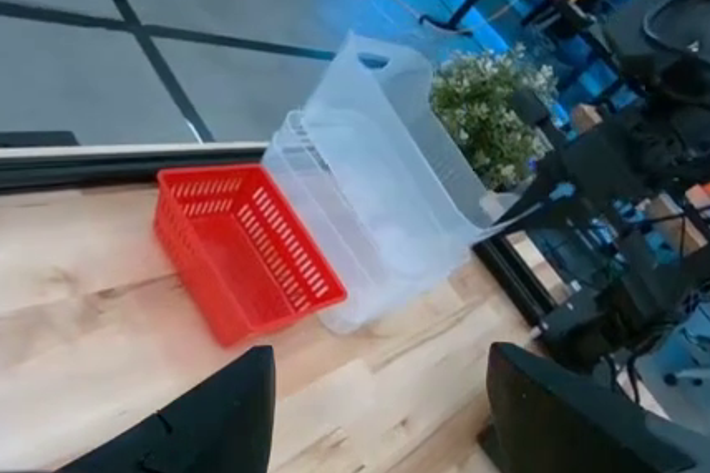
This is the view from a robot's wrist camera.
lateral correction for the red basket at x=257, y=277 = Left.
forward distance from the gripper tips along the gripper's axis to the red basket at x=257, y=277 = 372 millimeters.
